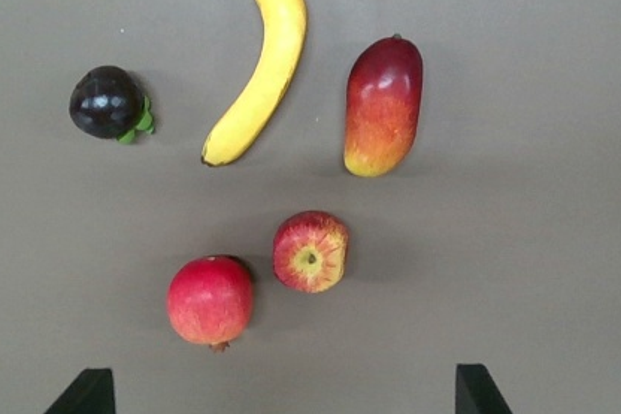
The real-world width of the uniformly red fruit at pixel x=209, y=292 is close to 3.0 inches.
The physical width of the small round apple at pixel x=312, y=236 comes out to 2.5 inches.
